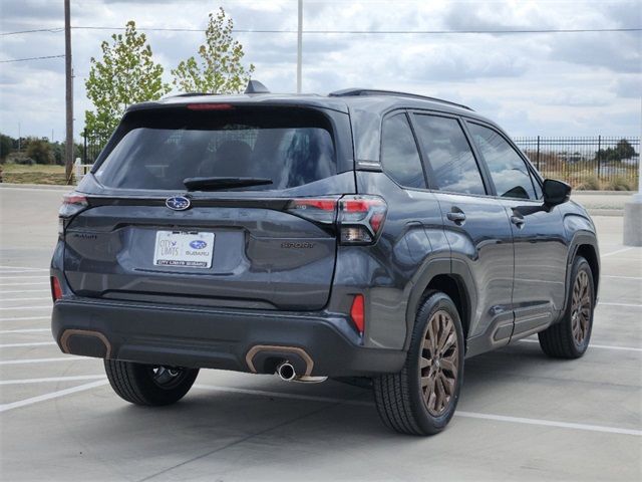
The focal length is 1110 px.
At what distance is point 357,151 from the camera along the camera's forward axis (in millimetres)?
5590

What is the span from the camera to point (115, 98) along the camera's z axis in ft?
168

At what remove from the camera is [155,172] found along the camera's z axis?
19.2 feet

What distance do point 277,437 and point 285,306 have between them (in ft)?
3.40

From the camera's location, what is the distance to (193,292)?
5.51 metres

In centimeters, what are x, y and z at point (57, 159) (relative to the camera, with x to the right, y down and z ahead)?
(-1646, -511, 6919)

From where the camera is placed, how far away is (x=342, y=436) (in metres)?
6.11

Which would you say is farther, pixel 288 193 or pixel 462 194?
pixel 462 194

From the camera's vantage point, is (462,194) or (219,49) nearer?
(462,194)

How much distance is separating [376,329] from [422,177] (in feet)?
3.83

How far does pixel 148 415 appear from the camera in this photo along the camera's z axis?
6.62 metres

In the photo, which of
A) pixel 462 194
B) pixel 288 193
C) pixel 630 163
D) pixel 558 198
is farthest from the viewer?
pixel 630 163

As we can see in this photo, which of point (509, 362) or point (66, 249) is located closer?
point (66, 249)

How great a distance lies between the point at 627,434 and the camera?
6.23 m

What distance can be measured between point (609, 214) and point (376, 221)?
2504cm

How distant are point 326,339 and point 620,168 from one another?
4529 cm

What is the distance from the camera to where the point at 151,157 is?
591 centimetres

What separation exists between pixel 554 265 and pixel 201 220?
130 inches

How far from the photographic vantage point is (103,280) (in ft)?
18.9

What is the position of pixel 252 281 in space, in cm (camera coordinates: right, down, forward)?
(-33, 20, 538)

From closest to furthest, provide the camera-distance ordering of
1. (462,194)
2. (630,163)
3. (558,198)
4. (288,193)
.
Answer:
(288,193) < (462,194) < (558,198) < (630,163)

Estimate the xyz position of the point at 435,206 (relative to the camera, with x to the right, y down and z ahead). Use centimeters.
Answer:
(64, -19, 614)

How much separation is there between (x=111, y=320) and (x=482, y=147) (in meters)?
2.83
